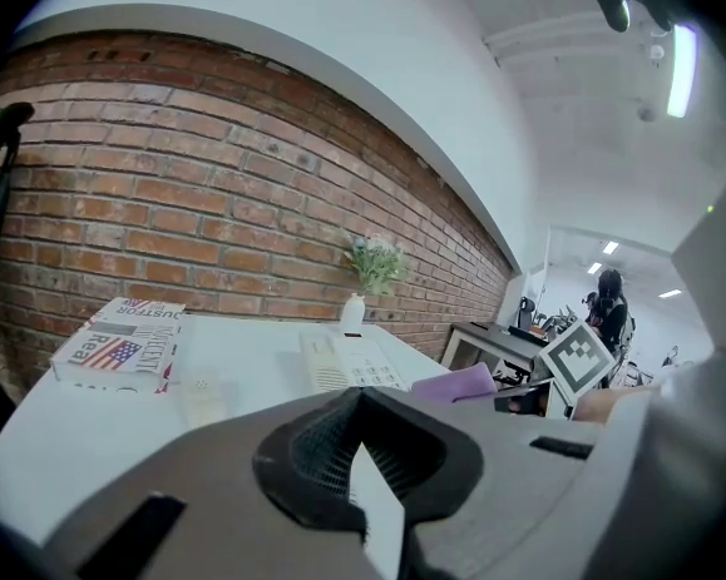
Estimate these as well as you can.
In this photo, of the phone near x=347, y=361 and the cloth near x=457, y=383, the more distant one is the phone.
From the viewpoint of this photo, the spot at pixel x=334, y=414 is 0.076 m away.
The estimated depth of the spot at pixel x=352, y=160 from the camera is 0.529 m.
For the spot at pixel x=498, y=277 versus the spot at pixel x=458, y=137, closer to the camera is the spot at pixel x=458, y=137.
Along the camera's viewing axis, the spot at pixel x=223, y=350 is 0.297 m out.
